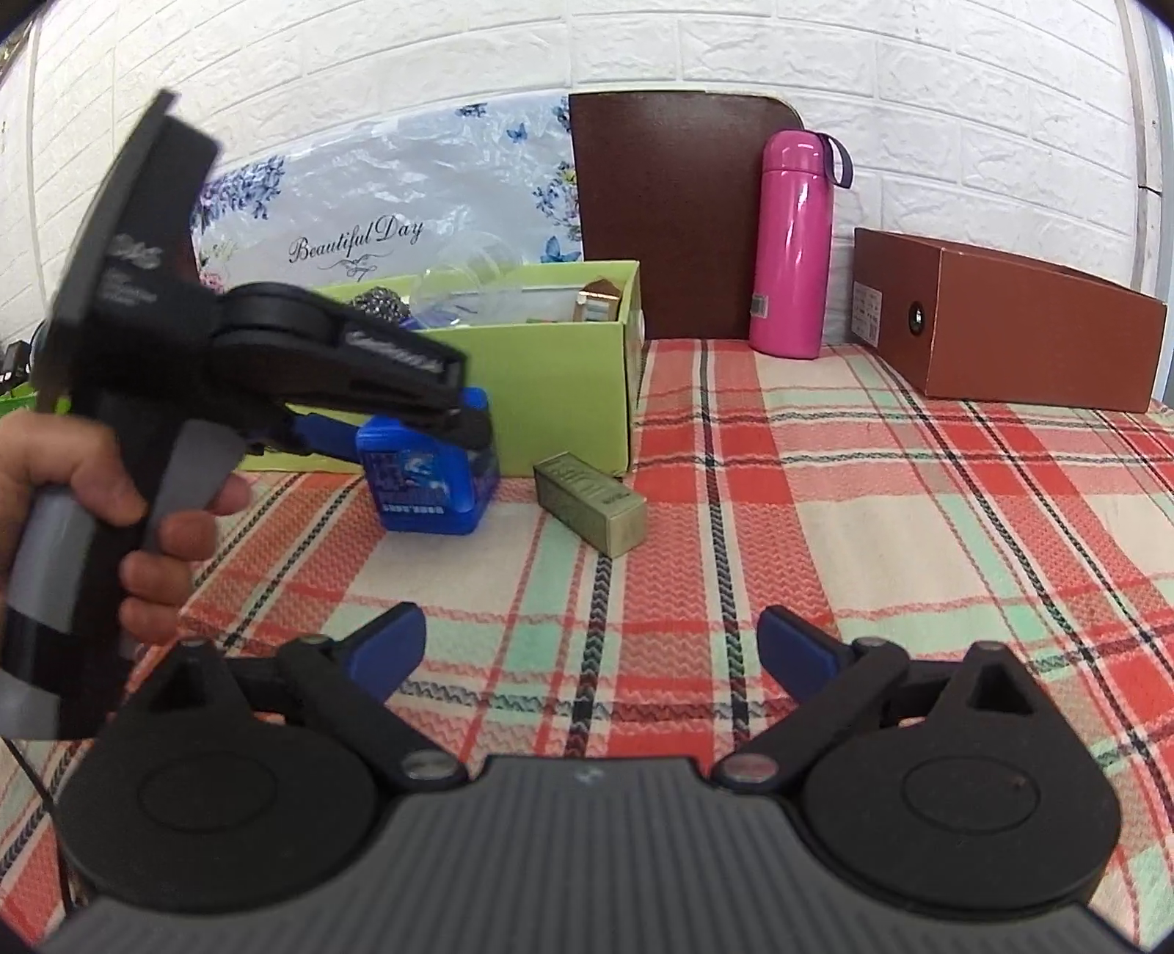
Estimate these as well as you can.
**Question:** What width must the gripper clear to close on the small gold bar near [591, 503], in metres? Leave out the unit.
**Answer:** 0.031

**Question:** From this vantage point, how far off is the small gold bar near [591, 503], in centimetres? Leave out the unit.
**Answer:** 23.7

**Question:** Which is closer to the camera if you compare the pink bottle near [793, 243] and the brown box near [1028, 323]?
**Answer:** brown box

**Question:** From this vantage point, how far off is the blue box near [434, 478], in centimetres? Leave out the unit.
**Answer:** 24.2

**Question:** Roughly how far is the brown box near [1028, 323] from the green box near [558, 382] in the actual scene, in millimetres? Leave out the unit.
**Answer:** 348

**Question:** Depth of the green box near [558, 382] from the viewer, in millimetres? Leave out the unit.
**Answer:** 269

